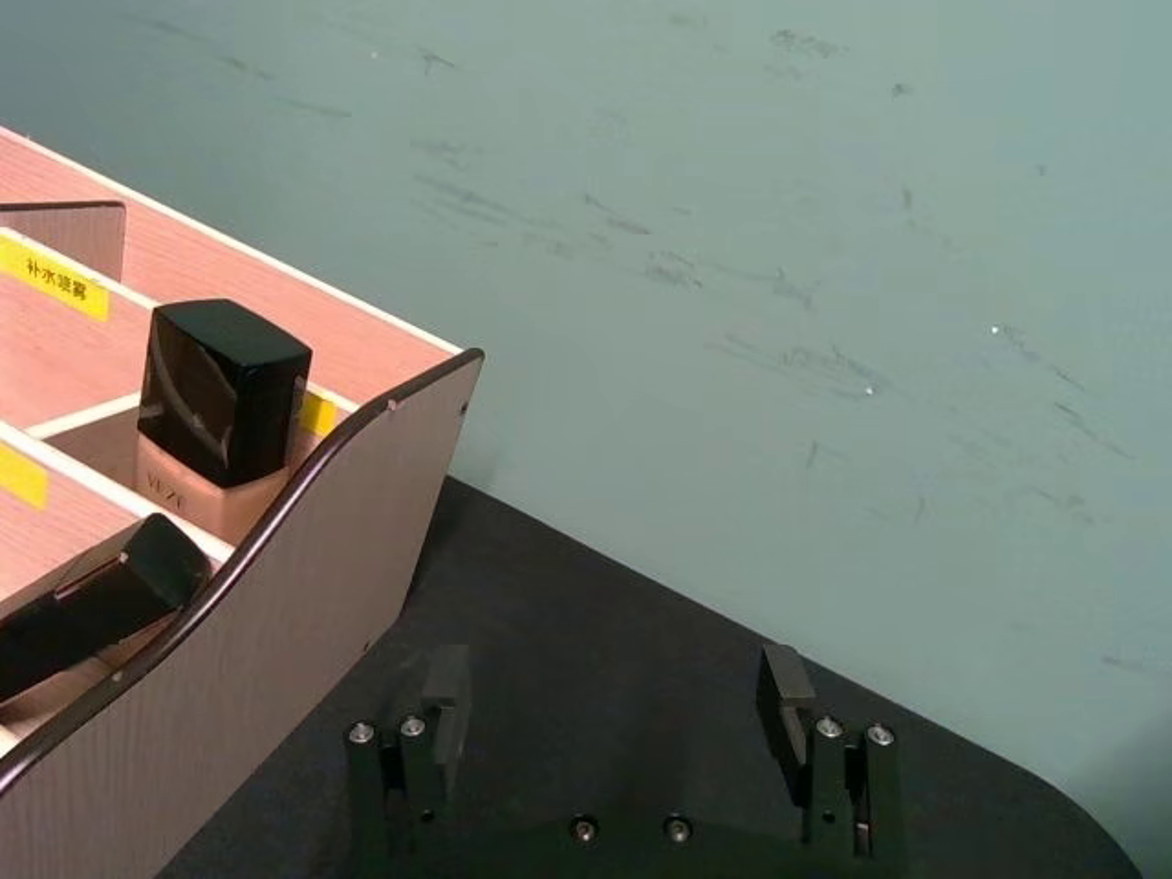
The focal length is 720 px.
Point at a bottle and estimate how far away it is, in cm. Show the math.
Pixel: (226, 374)
Edges: (139, 403), (292, 434)
Apparent size = sqrt((292 - 139)**2 + (434 - 403)**2) = 156 px
Real size ~ 4.2 cm
Depth = focal length * real size / apparent size = 720 * 4.2 / 156 = 19.4 cm
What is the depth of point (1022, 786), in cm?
37.5
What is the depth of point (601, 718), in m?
0.32
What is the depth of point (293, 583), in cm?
20.6
